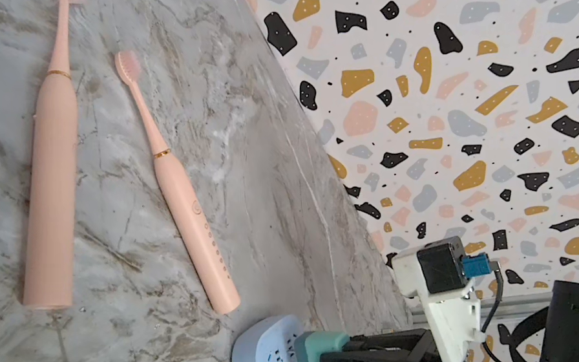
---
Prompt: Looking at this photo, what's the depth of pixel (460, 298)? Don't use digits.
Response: Thirty-one centimetres

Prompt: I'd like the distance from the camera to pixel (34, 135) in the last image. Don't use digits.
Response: Twenty-five centimetres

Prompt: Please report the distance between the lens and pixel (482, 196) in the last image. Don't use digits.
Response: Seventy-six centimetres

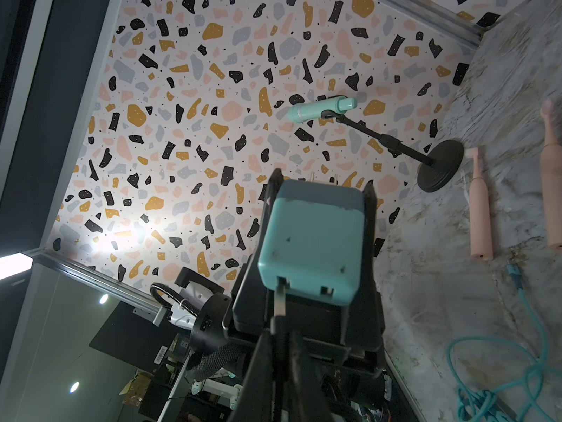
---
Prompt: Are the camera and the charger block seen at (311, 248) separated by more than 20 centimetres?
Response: No

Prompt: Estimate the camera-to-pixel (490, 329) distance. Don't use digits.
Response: Thirty centimetres

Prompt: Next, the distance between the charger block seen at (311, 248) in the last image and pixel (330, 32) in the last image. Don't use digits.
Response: Seventy-four centimetres

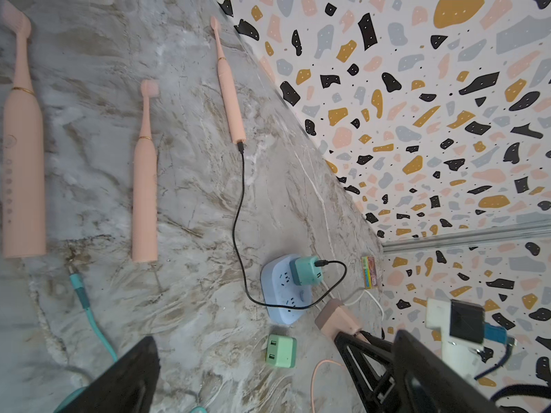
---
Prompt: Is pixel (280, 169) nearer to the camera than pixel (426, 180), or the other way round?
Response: Pixel (280, 169)

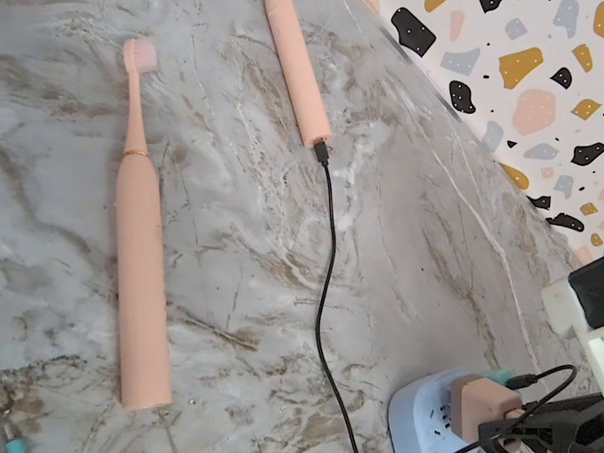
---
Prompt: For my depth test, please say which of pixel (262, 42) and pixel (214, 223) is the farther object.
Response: Pixel (262, 42)

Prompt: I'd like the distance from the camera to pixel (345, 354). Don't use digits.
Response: Thirty-eight centimetres

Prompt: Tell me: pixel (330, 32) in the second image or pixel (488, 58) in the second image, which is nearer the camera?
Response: Pixel (488, 58) in the second image

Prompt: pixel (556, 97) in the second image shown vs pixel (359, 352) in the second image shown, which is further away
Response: Pixel (556, 97) in the second image shown

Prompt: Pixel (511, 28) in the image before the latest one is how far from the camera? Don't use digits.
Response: Forty centimetres

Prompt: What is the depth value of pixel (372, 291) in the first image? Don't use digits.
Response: Seventy-four centimetres

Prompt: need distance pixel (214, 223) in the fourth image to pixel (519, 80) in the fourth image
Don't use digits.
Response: Forty-three centimetres

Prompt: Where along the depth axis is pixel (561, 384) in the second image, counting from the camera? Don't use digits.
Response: Twenty-two centimetres

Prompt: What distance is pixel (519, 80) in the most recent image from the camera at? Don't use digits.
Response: Fifty-nine centimetres

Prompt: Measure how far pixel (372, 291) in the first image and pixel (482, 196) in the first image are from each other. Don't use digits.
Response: Twenty-four centimetres

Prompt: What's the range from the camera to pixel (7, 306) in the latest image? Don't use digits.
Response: Twenty-six centimetres

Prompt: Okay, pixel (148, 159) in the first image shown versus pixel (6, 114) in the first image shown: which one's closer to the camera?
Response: Pixel (6, 114) in the first image shown

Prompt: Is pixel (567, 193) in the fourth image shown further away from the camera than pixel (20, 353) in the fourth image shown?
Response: Yes

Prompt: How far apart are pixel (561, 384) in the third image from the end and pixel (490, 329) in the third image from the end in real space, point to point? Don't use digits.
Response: Eight centimetres

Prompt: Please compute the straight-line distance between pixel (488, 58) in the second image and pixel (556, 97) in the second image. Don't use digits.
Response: Twenty-five centimetres

